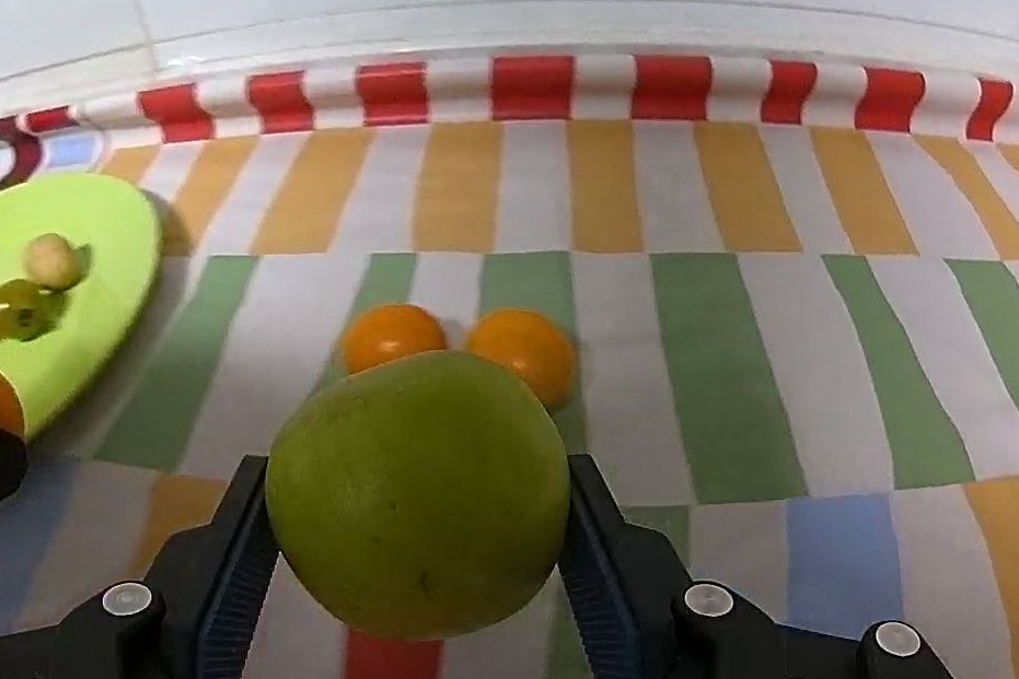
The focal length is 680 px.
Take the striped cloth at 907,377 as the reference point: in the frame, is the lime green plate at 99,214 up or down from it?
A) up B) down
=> A) up
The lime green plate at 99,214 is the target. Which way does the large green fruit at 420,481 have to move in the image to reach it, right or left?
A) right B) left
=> B) left
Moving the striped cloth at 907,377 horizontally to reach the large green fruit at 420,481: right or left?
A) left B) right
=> A) left
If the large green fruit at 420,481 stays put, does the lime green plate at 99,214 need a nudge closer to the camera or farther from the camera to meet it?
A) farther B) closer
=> B) closer
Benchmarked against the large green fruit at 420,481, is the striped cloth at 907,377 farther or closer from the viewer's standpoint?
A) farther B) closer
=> A) farther
